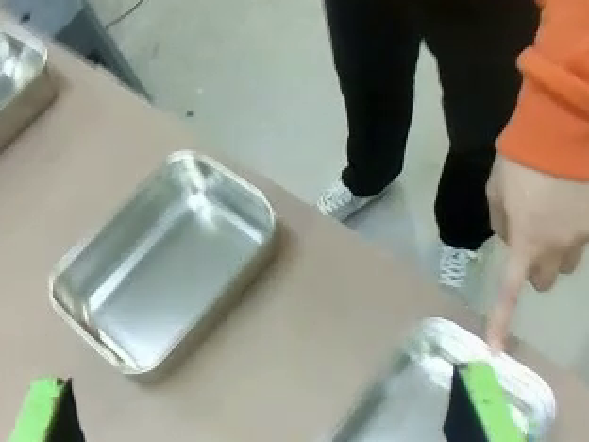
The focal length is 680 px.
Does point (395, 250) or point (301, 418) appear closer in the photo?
point (301, 418)

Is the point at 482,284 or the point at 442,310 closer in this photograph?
the point at 442,310

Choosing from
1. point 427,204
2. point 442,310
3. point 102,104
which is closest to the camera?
point 442,310

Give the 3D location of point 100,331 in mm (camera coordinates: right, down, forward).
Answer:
(-169, 98, 579)

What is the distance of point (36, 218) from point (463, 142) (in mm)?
766

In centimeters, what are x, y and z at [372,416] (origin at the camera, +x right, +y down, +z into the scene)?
(6.1, 14.7, 50.0)

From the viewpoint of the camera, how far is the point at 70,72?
75.1cm

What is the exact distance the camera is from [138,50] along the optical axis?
2.057 meters

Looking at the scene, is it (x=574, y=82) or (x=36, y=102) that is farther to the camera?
(x=36, y=102)

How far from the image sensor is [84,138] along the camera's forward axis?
696 mm

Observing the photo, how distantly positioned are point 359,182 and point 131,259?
1.009 metres

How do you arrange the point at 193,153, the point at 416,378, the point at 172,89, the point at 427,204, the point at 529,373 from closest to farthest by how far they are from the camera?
1. the point at 529,373
2. the point at 416,378
3. the point at 193,153
4. the point at 427,204
5. the point at 172,89

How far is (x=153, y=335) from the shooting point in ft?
1.879

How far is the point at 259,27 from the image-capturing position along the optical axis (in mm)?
2031

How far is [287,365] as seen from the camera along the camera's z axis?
547 millimetres

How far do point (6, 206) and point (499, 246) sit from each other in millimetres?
1153

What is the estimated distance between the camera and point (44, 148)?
0.697 meters

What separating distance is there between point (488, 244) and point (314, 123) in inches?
23.03

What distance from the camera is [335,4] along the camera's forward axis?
1.071 meters

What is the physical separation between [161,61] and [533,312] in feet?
4.255

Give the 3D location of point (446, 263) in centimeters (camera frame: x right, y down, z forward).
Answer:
(33.5, 9.4, 147.6)

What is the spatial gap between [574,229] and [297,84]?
4.878ft

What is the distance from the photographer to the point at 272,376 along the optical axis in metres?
0.544
